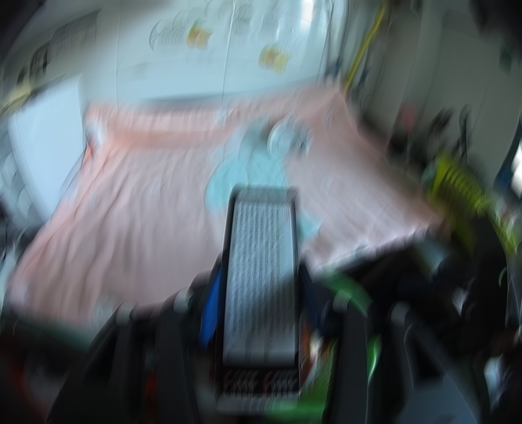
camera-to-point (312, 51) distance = 0.51 m
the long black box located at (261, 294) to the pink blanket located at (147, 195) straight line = 0.35 m
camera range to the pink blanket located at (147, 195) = 0.35 m
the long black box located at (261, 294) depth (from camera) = 0.10 m
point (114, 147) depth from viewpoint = 0.45 m
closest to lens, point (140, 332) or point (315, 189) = Point (140, 332)
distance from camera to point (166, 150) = 0.48 m
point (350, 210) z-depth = 0.41 m
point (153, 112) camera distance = 0.46 m
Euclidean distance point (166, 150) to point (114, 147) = 0.17 m
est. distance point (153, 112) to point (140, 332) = 0.57 m
